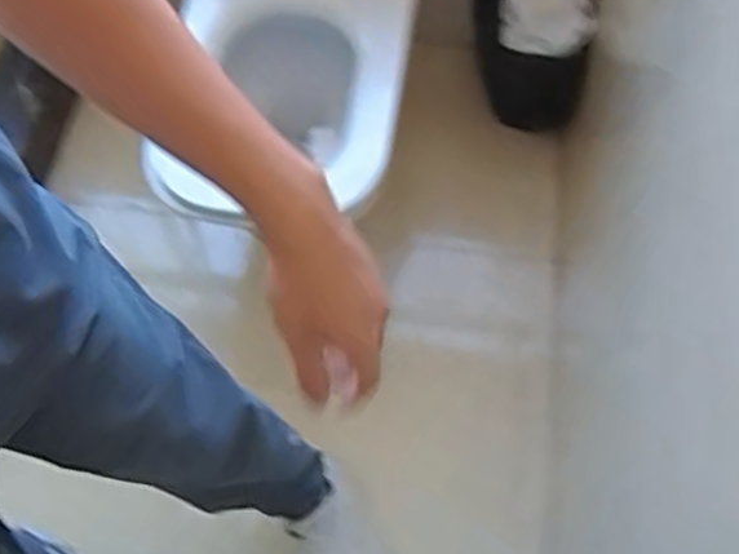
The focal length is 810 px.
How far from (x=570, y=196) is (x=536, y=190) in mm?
67

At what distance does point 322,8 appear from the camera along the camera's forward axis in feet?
4.224

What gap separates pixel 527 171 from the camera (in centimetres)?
160.1

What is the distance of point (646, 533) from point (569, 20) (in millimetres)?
909

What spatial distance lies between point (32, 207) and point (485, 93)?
1232 mm

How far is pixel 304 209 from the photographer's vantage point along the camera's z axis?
0.435 m

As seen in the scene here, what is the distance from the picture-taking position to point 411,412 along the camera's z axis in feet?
4.578

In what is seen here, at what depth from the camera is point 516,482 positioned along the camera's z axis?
1.268 m

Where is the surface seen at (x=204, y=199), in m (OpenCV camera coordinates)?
(-0.225, -0.107, 1.109)

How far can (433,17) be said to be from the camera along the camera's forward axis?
1702mm

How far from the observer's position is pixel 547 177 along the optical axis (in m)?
1.580

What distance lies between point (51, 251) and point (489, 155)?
1174mm

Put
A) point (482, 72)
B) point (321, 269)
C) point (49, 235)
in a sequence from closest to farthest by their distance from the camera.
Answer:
point (321, 269)
point (49, 235)
point (482, 72)

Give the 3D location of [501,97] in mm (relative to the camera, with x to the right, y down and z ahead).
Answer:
(276, -374, 1653)

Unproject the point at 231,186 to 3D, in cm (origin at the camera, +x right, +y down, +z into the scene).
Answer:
(-7.4, -4.9, 43.4)

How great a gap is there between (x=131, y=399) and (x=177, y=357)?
90 mm

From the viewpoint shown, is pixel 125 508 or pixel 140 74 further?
pixel 125 508

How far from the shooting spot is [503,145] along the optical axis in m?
1.648

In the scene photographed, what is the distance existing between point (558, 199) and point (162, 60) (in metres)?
1.248

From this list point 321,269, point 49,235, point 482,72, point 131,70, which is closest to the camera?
point 131,70

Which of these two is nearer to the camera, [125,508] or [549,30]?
[125,508]

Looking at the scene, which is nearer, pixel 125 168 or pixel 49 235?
pixel 49 235

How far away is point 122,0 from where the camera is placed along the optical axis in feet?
1.293
